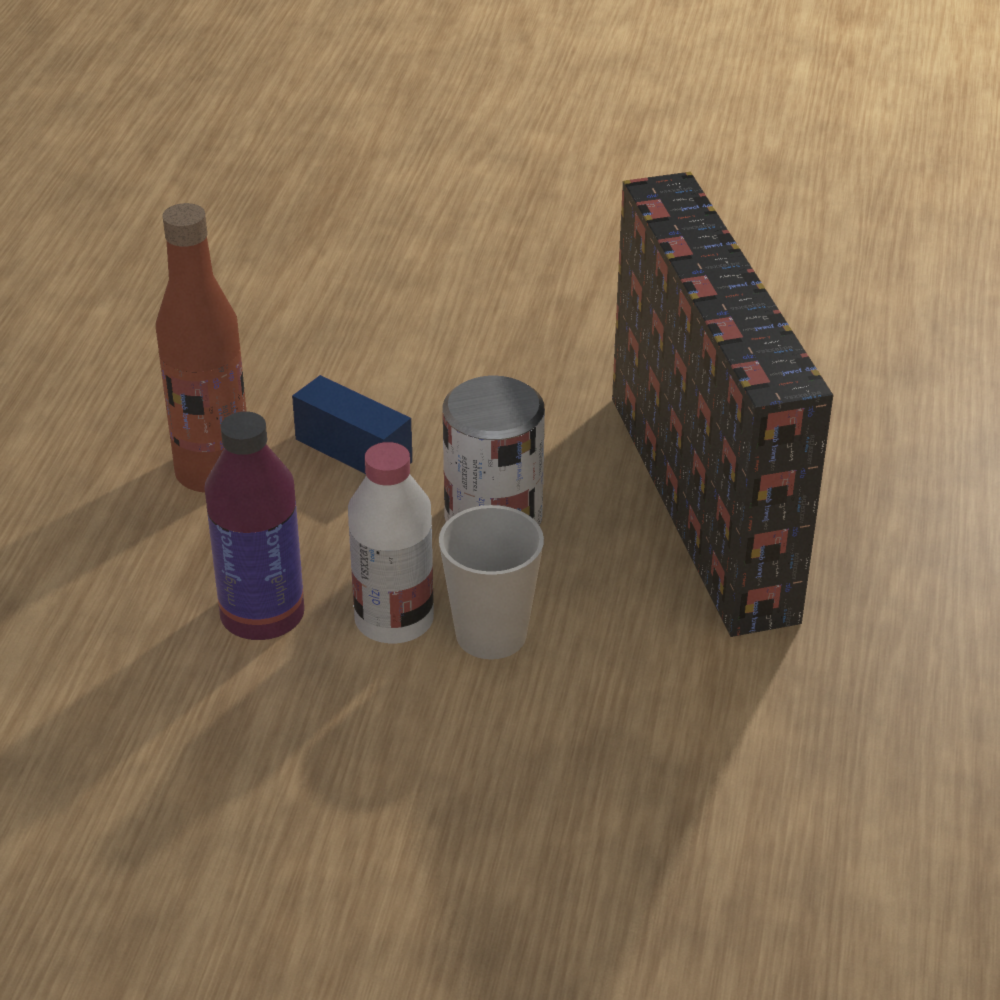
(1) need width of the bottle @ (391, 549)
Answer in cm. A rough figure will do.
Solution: ~6 centimetres
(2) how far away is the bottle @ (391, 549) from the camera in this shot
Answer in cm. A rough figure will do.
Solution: ~136 centimetres
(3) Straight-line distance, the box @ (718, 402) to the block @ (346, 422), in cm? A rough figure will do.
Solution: ~32 centimetres
